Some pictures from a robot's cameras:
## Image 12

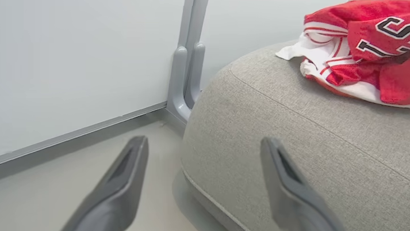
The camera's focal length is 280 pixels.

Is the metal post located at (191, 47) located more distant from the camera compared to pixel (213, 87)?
Yes
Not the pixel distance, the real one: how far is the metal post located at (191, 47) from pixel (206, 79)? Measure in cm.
15.2 centimetres
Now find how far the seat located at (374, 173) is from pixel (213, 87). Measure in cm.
25.7 centimetres
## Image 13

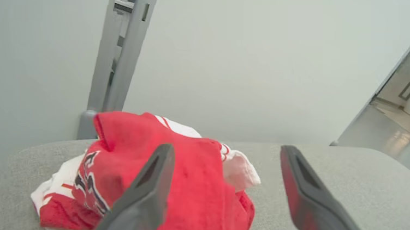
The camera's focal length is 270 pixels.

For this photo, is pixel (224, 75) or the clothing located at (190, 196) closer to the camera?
The clothing located at (190, 196)
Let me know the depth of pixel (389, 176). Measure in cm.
69.6 centimetres
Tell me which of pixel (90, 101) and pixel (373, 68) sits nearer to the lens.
Pixel (90, 101)
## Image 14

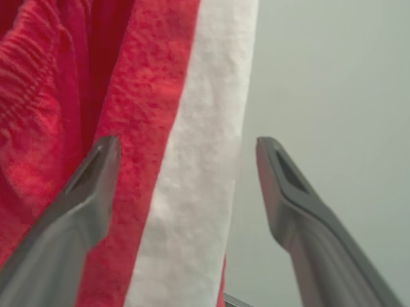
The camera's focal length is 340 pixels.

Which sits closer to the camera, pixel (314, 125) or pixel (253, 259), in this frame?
Pixel (314, 125)
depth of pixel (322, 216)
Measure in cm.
8.0 centimetres
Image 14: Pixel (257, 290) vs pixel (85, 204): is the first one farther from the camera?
Yes
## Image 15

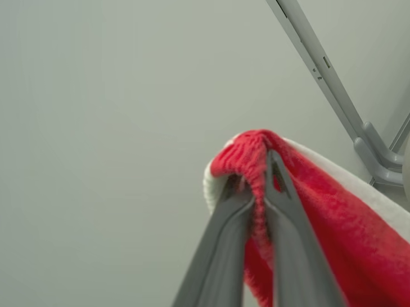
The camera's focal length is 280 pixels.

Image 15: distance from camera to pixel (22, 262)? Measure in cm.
44.3 centimetres
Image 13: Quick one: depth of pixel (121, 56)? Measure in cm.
60.1 centimetres
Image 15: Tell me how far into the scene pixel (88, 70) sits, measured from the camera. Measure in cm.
45.1 centimetres
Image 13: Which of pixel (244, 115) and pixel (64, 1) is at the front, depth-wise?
Pixel (64, 1)
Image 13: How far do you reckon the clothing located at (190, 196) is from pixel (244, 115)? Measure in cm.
73.0 centimetres
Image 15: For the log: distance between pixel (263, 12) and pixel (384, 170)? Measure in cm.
61.8 centimetres
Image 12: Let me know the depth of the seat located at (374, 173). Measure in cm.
33.0 centimetres
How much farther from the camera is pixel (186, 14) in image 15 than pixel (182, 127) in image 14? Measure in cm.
40.1 centimetres
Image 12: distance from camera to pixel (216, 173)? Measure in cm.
46.3 centimetres
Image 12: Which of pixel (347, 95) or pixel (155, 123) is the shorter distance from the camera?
Pixel (347, 95)
